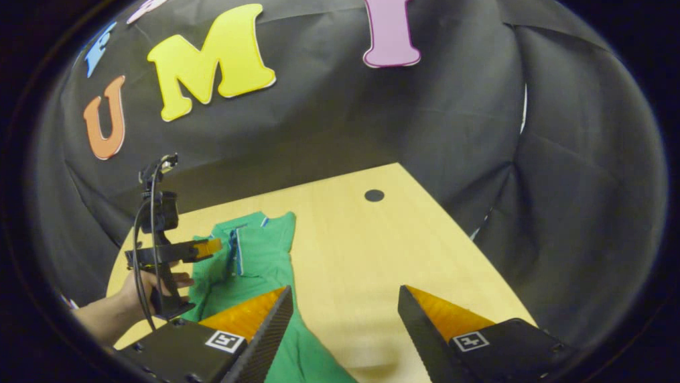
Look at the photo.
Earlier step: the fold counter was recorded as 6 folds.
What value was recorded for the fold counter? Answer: 6 folds
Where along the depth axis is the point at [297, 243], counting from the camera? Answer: I'd estimate 466 millimetres.
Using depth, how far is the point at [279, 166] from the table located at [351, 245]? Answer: Best guess: 329 millimetres.
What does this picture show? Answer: It shows a fisheye view of a green shirt on a wooden table, with gripper jaws in front and a hand holding another gripper device on the left.
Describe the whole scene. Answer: A green collared shirt lies on a light wooden table, with the camera's own gripper jaws in the foreground. On the left, a hand holds another black gripper device with orange parts. Black cloth hangs behind the table, decorated with large colourful letters.
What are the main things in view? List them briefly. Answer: Green shirt, wooden table, grippers, a hand, colourful letters, black cloth
